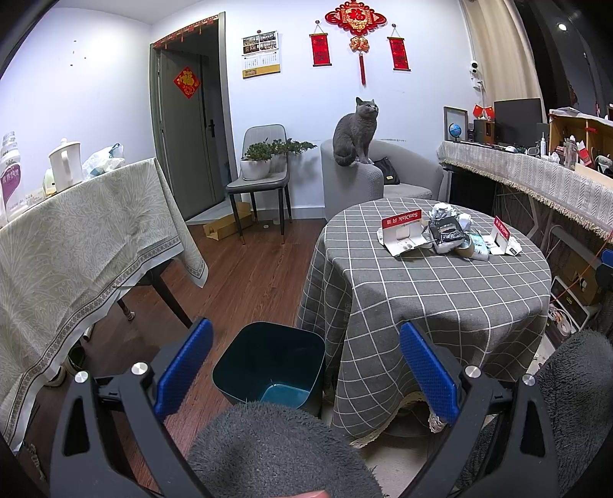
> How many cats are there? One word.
One
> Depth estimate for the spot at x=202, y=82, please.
208.0 centimeters.
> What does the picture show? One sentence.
A gripper with blue pads is in a living room with cloth-covered tables, a dark teal bin and a grey cat perched on an armchair.
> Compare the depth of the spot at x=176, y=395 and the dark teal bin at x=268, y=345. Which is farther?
The dark teal bin at x=268, y=345.
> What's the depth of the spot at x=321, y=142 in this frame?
171.2 centimeters.
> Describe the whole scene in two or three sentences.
A room with a dark wood floor and white walls has red festive decorations and a calendar hanging on the wall. A round table with a grey checked cloth holds some packages, with a dark teal bin on the floor beside it and a grey cat sitting on an armchair behind. More cloth-covered tables stand to the left and right, and black gripper parts with blue pads fill the foreground.
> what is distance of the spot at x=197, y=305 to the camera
108.9 centimeters.
